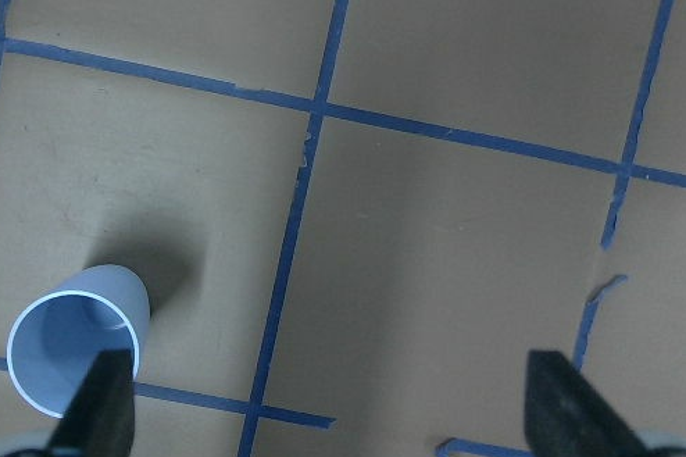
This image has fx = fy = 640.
Along the gripper's pointing direction, how far is the fingertip plane from the cup seen at <46, 354>? Give it in m.
The gripper's remaining advance to be level with the cup seen at <46, 354> is 0.245m.
How far left or right of the fingertips is the cup seen at <46, 354>? Give it in m.
Seen from the wrist camera, the cup seen at <46, 354> is offset from the fingertips by 0.162m to the left.
